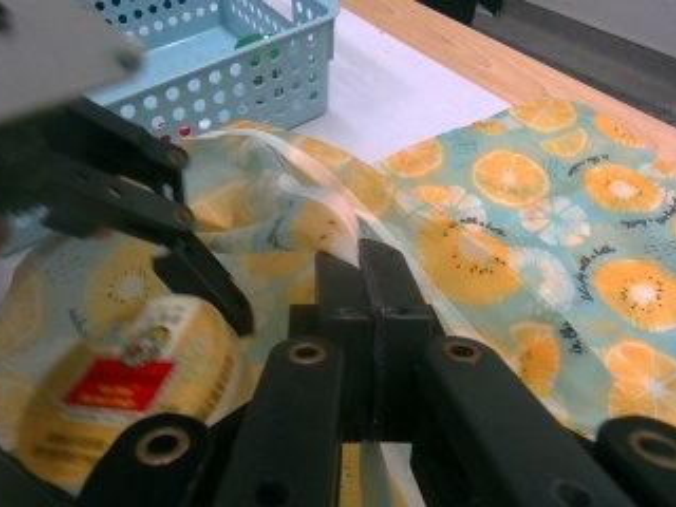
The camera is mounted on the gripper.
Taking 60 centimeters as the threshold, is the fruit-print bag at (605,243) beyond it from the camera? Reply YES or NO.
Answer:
NO
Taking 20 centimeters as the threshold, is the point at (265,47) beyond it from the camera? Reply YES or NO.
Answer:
YES
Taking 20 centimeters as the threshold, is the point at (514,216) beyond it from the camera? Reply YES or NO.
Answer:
YES
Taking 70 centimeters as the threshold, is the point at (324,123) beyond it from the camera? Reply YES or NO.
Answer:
NO
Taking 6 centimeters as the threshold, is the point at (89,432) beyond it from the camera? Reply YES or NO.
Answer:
YES
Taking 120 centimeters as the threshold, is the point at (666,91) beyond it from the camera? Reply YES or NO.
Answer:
YES
